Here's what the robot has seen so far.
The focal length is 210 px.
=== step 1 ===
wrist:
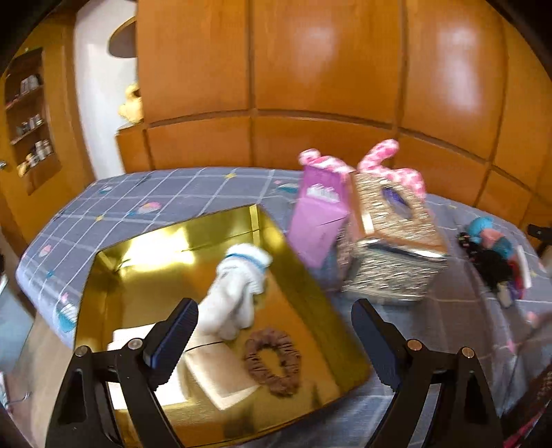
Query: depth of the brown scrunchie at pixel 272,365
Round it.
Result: 7 inches
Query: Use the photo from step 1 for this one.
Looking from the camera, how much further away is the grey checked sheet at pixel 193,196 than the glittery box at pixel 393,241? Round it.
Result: 11 inches
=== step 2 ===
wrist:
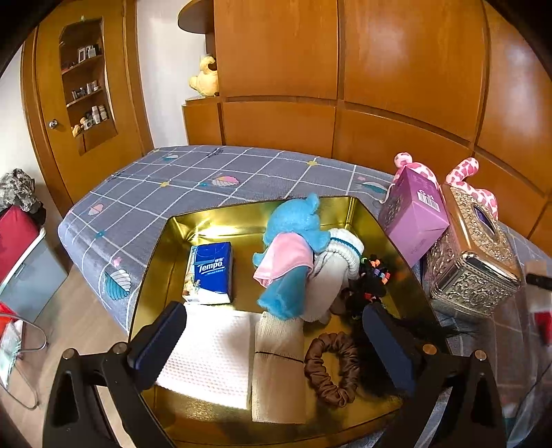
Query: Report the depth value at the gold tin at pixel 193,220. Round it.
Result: 11 inches
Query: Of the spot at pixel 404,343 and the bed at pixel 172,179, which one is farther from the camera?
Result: The bed at pixel 172,179
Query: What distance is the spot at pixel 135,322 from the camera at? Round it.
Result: 6 inches
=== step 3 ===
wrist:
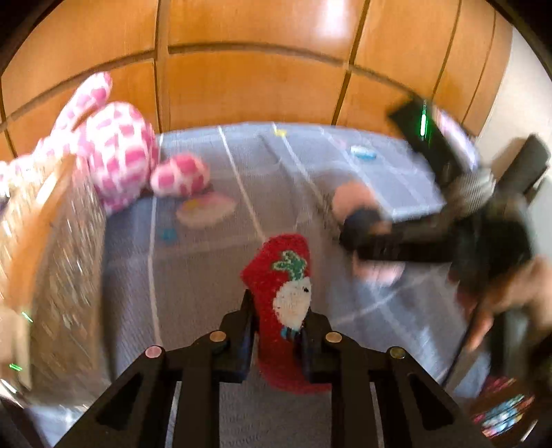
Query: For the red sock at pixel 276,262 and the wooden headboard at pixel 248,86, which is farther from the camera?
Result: The wooden headboard
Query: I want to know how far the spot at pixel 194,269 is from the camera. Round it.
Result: 7 inches
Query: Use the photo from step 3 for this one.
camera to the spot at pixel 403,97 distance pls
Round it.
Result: 16 inches
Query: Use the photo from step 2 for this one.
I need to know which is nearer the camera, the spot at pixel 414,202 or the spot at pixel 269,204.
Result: The spot at pixel 414,202
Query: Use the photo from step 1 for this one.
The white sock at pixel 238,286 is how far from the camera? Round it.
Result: 9 inches
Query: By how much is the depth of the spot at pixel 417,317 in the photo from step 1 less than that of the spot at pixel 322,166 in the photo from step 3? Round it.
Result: 3 inches
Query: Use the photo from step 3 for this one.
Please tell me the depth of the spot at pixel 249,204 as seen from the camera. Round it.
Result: 9 inches
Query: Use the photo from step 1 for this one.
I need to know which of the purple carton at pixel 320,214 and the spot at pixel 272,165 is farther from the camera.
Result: The spot at pixel 272,165
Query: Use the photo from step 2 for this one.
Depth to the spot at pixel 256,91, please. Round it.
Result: 20 inches
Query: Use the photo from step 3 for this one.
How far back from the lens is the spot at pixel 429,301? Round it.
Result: 7 inches
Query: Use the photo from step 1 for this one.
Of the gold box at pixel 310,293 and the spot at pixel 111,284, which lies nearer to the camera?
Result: The gold box at pixel 310,293
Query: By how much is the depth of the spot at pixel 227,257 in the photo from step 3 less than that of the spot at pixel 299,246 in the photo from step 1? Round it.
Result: 4 inches
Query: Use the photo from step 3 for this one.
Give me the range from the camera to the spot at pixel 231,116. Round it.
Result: 14 inches
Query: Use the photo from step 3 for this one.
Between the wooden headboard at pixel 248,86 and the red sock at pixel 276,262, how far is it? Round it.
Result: 15 inches
